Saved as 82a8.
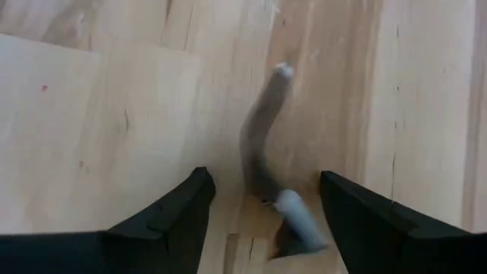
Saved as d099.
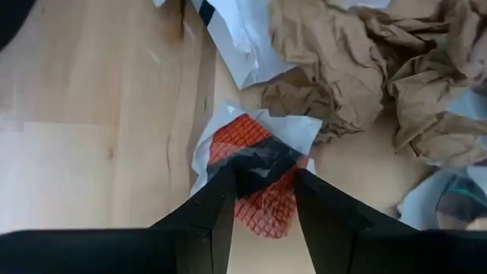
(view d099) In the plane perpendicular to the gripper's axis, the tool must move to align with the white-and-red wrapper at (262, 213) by 3 mm left and 7 mm down.
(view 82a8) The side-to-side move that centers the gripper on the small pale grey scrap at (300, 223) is 13 mm right.
